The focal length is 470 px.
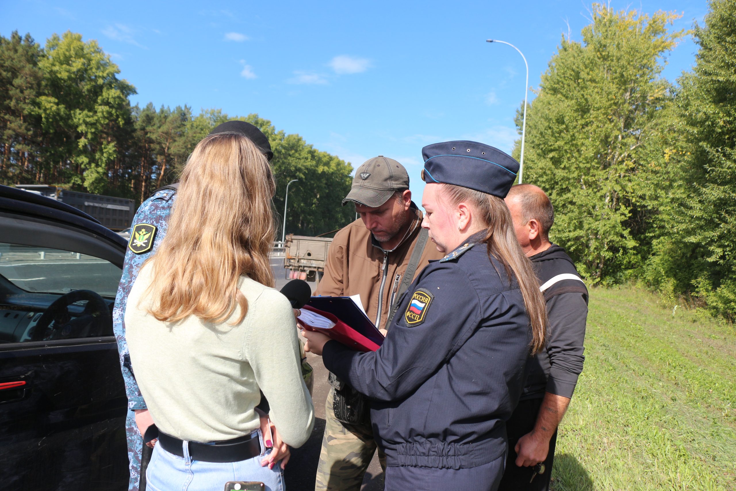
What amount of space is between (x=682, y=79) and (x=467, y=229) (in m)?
14.6

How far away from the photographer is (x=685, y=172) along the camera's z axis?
13312mm

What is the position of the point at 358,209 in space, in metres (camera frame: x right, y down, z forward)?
(-0.06, -0.21, 2.74)

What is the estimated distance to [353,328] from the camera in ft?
6.40

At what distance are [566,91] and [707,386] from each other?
20.1m

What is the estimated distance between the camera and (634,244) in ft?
69.7

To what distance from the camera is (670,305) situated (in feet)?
50.0

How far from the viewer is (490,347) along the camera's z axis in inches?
57.8

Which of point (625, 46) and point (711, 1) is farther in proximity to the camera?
point (625, 46)

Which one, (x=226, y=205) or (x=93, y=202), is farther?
(x=93, y=202)

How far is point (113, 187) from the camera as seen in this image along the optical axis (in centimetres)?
4919

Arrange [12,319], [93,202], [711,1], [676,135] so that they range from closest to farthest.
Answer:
[12,319]
[711,1]
[676,135]
[93,202]

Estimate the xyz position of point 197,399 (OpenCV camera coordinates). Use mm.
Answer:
(-518, 467, 1420)

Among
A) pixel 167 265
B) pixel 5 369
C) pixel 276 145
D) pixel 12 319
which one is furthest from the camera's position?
pixel 276 145

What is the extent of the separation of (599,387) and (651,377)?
4.65ft

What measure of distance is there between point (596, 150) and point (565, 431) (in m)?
20.5

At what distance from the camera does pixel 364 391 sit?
159 cm

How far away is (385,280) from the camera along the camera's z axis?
270cm

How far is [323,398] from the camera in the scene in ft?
16.8

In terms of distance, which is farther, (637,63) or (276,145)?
(276,145)

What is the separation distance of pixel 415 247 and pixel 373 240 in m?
0.27

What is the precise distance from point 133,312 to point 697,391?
6945mm

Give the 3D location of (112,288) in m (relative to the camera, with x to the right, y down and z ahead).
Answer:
(-1.45, 0.24, 2.65)
